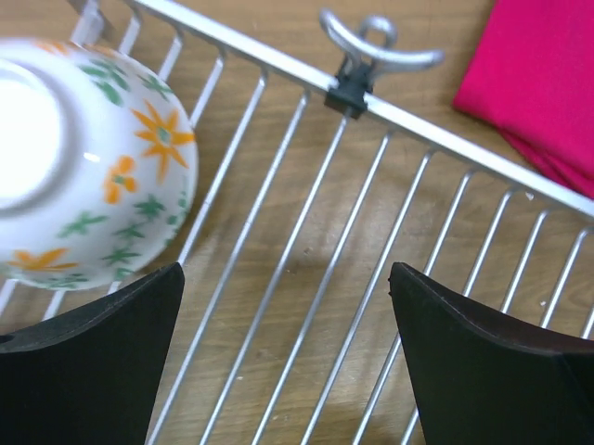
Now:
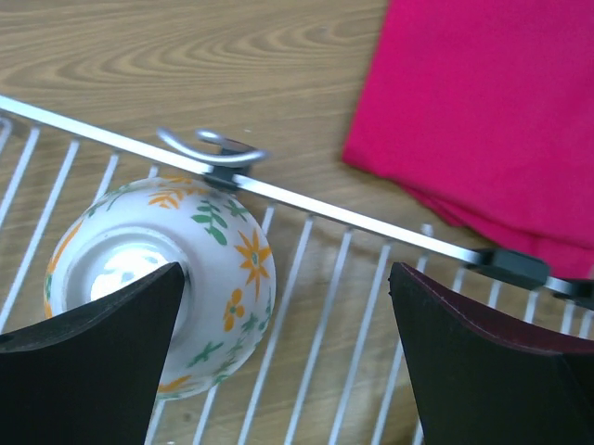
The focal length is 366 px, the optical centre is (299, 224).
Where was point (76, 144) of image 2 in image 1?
[179, 44]
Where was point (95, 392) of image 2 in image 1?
on the gripper
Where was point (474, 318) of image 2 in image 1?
on the gripper
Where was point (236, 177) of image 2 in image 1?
[365, 95]
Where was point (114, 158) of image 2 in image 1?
[218, 65]
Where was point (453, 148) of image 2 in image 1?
[581, 102]
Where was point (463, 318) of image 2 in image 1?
on the gripper
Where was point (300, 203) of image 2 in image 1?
[431, 133]
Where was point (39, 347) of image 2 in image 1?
on the gripper
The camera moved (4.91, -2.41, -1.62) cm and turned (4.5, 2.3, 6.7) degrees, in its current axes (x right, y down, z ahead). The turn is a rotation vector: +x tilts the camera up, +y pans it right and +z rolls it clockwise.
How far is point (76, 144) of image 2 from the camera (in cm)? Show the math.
Same point in image 1: (179, 44)
Lens distortion: small
With the camera's turn undone = (179, 44) rotated by (-4.5, -2.3, -6.7) degrees = (149, 92)
Parallax in x = 149 - 76 = 73 px
Pixels from centre = 149 - 299 = -150 px
Depth = (focal length · move right - pixels from centre · move ahead) / parallax = (366 · 4.91 - (-150) · (-1.62)) / 73 = (1797.06 - 243) / 73 = 1554.06 / 73 = 21.3 cm
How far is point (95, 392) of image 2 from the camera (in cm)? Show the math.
Same point in image 1: it moves with the camera, so can't triangulate
Estimated depth ≈ 8.8 cm
